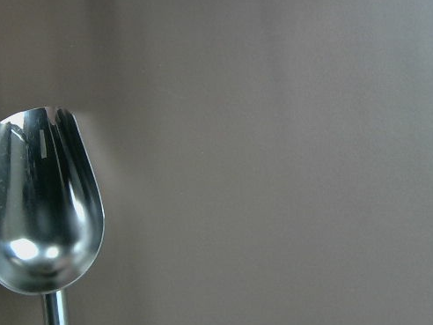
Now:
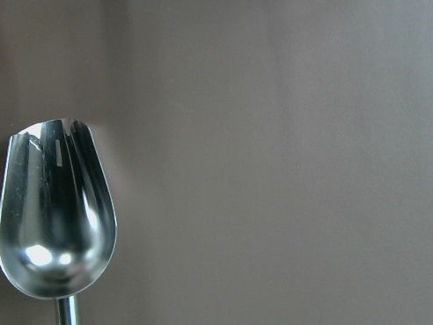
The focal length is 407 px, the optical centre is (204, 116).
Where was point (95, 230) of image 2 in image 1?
[82, 222]
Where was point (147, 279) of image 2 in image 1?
[138, 272]
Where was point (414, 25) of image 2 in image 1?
[415, 3]
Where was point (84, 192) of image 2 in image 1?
[70, 183]
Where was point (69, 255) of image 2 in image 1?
[56, 249]
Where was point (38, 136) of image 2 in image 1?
[21, 126]
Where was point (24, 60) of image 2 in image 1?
[4, 45]
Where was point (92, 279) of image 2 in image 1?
[80, 273]
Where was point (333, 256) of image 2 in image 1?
[331, 245]
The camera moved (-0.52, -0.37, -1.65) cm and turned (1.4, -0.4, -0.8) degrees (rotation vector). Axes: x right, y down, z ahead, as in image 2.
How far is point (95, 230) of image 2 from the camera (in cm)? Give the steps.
Match in image 1: (82, 222)
Lens distortion: small
With the camera's turn undone = (82, 222) rotated by (-1.4, 0.4, 0.8) degrees = (83, 231)
Shift in x = 83 - 95 = -12 px
Pixels from centre = 83 - 204 = -121 px
Depth = (focal length · move right - pixels from centre · move ahead) / shift = (407 · (-0.52) - (-121) · (-1.65)) / (-12) = (-211.64 - 199.65) / (-12) = -411.29 / (-12) = 34.3 cm
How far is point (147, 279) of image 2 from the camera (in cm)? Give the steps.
Match in image 1: (138, 272)
Lens distortion: small
With the camera's turn undone = (138, 272) rotated by (-1.4, 0.4, 0.8) degrees = (138, 282)
Shift in x = 138 - 147 = -9 px, too small to triangulate
Estimated depth ≈ 36.6 cm
